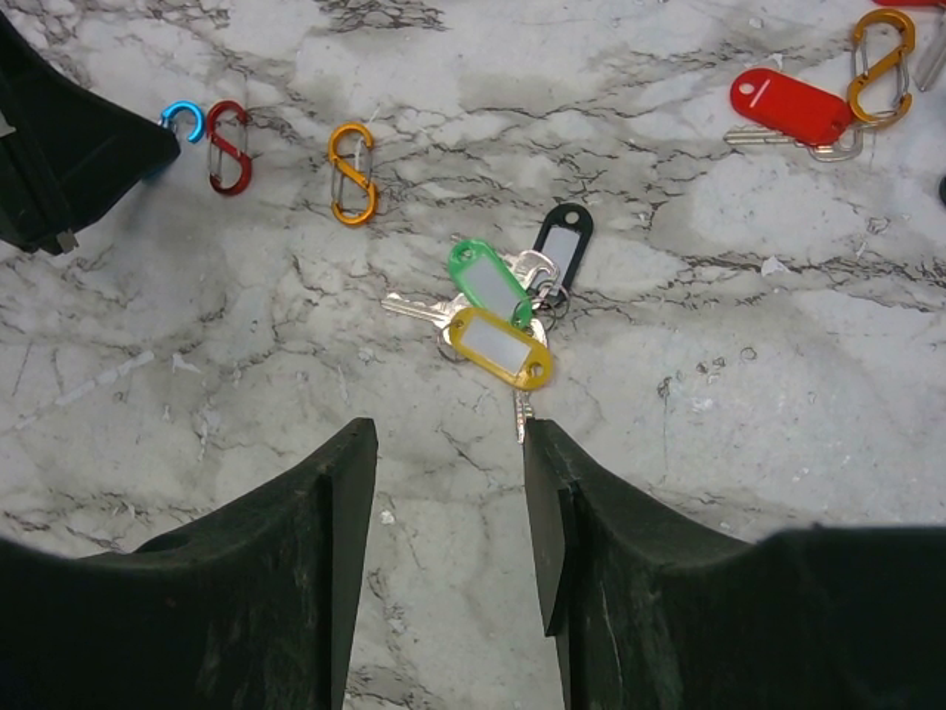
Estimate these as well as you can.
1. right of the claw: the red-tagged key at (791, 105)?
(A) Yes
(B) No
A
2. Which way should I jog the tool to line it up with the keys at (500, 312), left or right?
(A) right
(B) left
A
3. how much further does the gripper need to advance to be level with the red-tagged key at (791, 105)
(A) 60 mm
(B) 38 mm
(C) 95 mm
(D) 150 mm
D
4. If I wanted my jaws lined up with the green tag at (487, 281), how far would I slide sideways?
Right by 13 mm.
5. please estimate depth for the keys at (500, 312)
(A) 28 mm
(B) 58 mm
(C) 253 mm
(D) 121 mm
C
